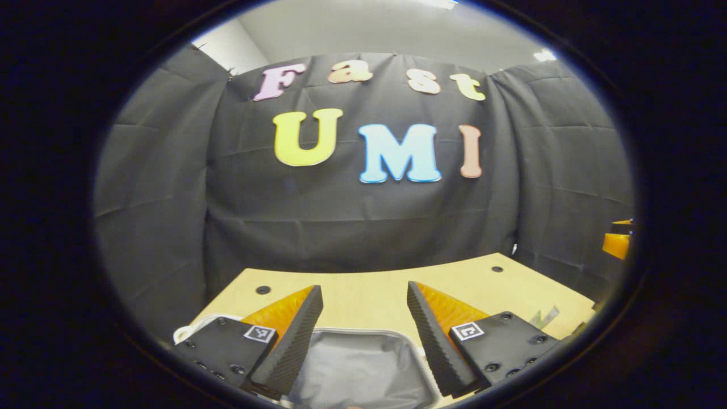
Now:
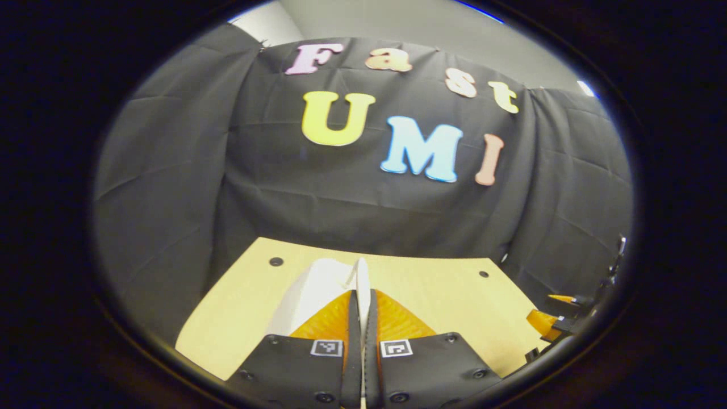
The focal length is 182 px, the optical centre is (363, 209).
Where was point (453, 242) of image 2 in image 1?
[455, 244]
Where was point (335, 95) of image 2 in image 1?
[303, 114]
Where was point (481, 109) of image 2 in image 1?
[449, 103]
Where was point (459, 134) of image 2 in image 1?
[433, 131]
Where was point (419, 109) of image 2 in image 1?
[388, 114]
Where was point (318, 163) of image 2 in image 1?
[296, 185]
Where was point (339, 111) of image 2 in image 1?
[309, 130]
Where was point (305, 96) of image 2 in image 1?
[275, 120]
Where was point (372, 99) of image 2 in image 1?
[340, 112]
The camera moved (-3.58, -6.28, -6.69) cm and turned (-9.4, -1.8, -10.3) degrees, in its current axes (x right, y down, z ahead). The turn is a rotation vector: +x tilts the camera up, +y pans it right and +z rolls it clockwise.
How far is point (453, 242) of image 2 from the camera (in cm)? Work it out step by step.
In image 1: (455, 244)
Lens distortion: too large to triangulate
Depth ~ 106.0 cm
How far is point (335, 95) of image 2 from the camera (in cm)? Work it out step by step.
In image 1: (303, 114)
Lens distortion: too large to triangulate
Depth ~ 79.6 cm
